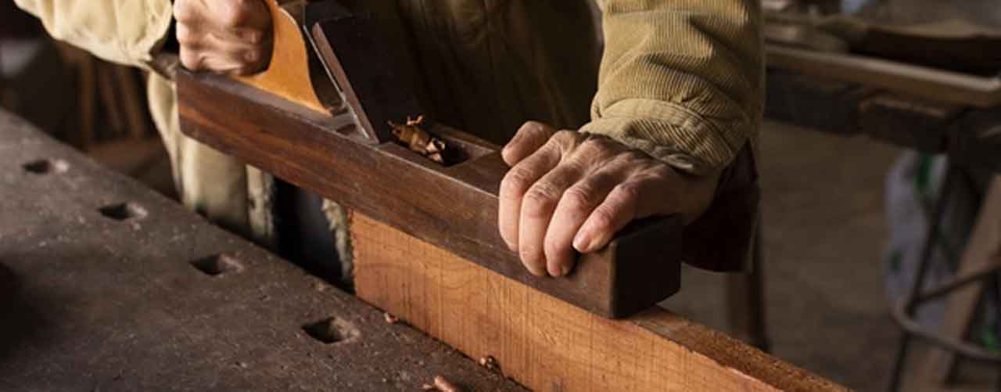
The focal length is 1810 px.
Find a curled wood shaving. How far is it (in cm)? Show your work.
Pixel: (419, 139)
Opposite edges: (389, 121), (446, 163)
Span in pixels = sqrt((446 - 389)**2 + (163 - 121)**2) = 71 px
True span ~ 6.0 cm
Distance from the camera = focal length * true span / span in pixels = 1810 * 6.0 / 71 = 153.0 cm
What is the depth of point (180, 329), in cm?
161.1
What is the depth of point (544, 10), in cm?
183.9
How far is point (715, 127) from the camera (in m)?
1.54
